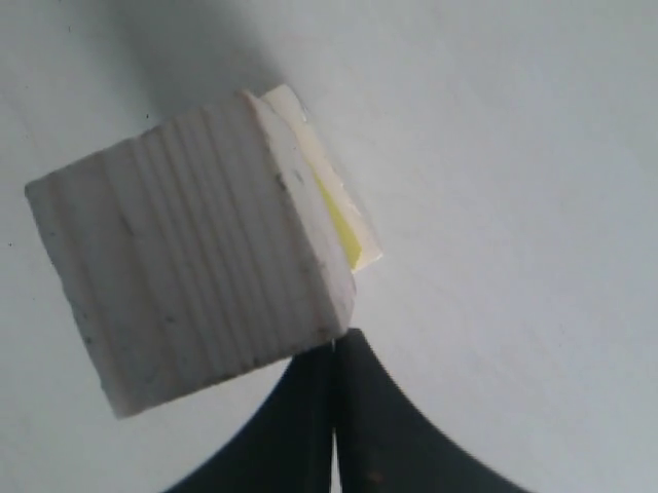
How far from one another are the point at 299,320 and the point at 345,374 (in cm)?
1.3

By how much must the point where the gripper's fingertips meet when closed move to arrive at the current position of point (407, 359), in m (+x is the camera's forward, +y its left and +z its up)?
(0.162, -0.043, -0.040)

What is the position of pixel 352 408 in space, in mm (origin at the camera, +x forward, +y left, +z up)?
(85, -4, -30)

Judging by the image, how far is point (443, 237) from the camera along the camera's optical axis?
0.277 metres

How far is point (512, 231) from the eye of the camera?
273mm

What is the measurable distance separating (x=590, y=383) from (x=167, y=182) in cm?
25.9

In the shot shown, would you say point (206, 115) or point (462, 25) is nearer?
point (206, 115)

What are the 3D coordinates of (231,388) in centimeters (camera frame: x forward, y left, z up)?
(29.6, 5.6, -9.4)

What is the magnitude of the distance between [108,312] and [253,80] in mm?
211

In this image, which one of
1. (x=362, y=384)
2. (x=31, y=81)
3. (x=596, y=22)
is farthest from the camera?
(x=31, y=81)

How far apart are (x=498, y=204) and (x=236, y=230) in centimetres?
20.7

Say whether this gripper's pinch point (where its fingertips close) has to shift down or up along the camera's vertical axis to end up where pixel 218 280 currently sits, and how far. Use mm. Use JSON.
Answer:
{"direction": "up", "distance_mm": 23}

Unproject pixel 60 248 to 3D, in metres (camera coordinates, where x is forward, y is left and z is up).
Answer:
(0.103, 0.054, -0.004)

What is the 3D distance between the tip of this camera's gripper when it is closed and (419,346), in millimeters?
172

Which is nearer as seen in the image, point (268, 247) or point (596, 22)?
point (268, 247)

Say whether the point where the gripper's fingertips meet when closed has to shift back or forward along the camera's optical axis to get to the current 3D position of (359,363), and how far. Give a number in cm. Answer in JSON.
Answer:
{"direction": "back", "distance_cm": 2.2}

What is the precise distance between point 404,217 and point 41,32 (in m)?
0.240

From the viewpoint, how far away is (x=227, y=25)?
0.288 m

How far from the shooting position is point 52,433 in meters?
0.310

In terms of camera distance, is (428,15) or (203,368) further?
(428,15)

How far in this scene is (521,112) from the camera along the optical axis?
0.887ft

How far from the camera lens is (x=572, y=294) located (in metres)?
0.270

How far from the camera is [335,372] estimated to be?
0.322 ft

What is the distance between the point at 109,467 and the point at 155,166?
0.277m

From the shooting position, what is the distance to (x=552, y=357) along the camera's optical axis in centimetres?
27.3

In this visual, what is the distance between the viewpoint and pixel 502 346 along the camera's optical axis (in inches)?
10.85

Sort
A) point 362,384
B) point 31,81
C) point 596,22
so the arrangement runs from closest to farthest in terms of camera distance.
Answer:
1. point 362,384
2. point 596,22
3. point 31,81
